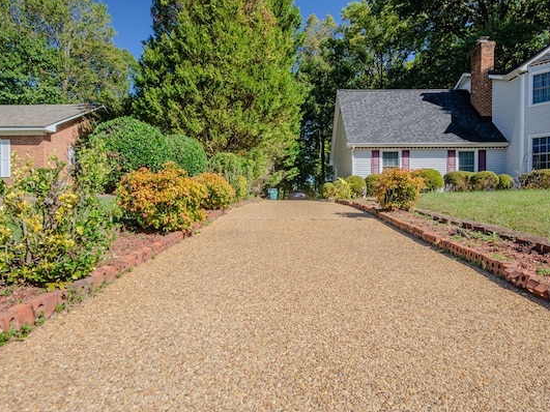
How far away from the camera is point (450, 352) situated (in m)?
2.50

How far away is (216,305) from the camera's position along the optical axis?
3434 mm

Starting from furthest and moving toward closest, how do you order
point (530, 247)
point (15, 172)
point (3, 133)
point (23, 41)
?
point (23, 41)
point (3, 133)
point (530, 247)
point (15, 172)

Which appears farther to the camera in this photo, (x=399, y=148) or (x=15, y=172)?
(x=399, y=148)

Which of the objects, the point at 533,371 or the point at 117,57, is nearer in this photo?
the point at 533,371

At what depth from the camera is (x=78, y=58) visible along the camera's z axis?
33.3 meters

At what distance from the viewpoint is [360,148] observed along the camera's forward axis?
61.1 feet

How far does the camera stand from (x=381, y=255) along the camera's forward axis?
538cm

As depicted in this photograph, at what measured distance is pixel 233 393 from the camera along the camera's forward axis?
2.09 m

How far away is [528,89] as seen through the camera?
54.0 feet

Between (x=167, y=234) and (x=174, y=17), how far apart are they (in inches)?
701

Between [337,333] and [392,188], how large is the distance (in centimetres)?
709

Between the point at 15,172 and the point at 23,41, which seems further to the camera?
the point at 23,41

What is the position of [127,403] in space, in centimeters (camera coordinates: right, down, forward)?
(-79, 107, 201)

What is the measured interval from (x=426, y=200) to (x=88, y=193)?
995cm

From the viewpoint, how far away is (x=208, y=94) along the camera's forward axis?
54.4ft

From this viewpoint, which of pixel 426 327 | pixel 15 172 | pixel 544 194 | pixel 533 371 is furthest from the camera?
pixel 544 194

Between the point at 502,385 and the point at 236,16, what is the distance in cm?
1853

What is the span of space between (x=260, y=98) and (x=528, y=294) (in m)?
15.3

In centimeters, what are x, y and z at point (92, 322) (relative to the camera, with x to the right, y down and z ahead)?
(-149, 96, 306)

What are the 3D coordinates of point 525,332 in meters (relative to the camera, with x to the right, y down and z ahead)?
(1.91, 0.97, 2.78)

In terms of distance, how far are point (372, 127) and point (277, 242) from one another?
14812mm

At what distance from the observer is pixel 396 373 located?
2259 mm
